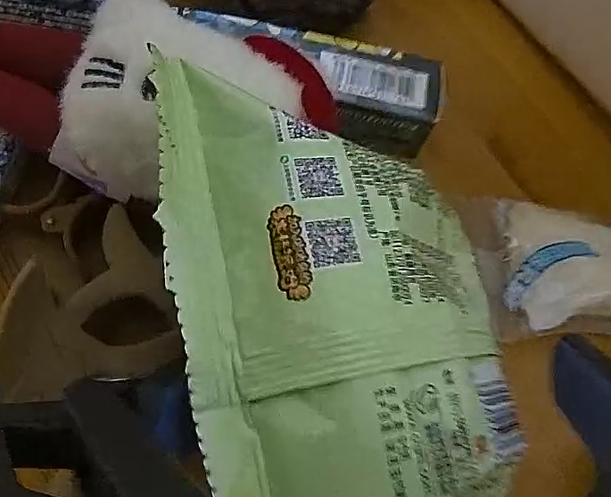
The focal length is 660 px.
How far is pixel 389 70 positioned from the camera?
0.192 metres

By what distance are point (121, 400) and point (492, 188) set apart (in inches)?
6.02

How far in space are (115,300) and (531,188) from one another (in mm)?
135

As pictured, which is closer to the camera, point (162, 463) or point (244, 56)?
point (162, 463)

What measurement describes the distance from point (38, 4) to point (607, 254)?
188 millimetres

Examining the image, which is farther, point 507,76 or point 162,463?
point 507,76

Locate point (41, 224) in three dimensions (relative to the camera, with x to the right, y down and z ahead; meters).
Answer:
(-0.077, -0.006, 0.185)

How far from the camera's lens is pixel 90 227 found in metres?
0.176

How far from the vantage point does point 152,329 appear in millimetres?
163

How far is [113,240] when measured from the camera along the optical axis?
0.166 metres

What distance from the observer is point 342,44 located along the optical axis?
192 millimetres

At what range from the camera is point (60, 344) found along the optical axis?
15.6cm

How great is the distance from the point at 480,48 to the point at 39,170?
0.155m

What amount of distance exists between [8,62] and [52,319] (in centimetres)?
6.9

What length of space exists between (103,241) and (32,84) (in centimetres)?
4.6

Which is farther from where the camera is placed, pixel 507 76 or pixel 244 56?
pixel 507 76

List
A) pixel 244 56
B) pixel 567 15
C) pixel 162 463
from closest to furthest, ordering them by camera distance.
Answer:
pixel 162 463 → pixel 244 56 → pixel 567 15

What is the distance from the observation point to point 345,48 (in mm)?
192

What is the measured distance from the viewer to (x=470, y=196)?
0.209m

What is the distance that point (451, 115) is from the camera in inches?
8.55

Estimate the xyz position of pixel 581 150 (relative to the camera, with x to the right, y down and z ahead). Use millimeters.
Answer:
(96, -34, 219)

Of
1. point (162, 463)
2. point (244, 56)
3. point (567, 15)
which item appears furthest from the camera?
point (567, 15)

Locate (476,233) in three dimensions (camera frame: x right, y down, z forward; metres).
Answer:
(0.053, -0.004, 0.202)
